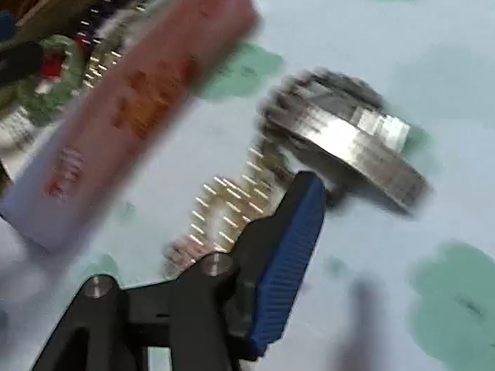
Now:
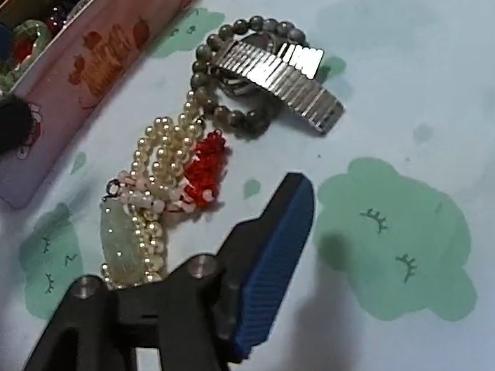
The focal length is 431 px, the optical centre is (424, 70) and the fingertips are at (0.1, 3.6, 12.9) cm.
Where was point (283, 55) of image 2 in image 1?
[360, 123]
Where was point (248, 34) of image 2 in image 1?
[318, 90]
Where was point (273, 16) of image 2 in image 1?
[342, 70]
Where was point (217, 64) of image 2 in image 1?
[288, 127]
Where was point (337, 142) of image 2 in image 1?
[425, 223]
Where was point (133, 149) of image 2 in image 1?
[190, 208]
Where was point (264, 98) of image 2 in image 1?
[344, 171]
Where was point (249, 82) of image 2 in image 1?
[326, 152]
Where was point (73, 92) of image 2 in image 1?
[116, 135]
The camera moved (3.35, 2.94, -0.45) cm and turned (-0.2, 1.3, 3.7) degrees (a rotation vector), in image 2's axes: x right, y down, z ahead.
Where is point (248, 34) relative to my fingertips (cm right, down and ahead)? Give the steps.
Match in image 1: (318, 90)
Lens distortion: too large to triangulate
Estimated depth ≈ 20.0 cm
Right of the camera ≈ -8.7 cm
Down from the camera ≈ -1.8 cm
Offset = (right, down, depth) - fingertips = (-8.7, -1.8, 20.0) - (0.1, 3.6, 12.9) = (-8.8, -5.4, 7.1) cm
Would closing now pinch that exact spot? no
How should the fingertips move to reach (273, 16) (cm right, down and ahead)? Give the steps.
Match in image 1: (342, 70)
Lens distortion: too large to triangulate
Estimated depth ≈ 21.6 cm
Right of the camera ≈ -8.0 cm
Down from the camera ≈ -2.8 cm
Offset = (right, down, depth) - fingertips = (-8.0, -2.8, 21.6) - (0.1, 3.6, 12.9) = (-8.1, -6.4, 8.7) cm
Would closing now pinch that exact spot? no
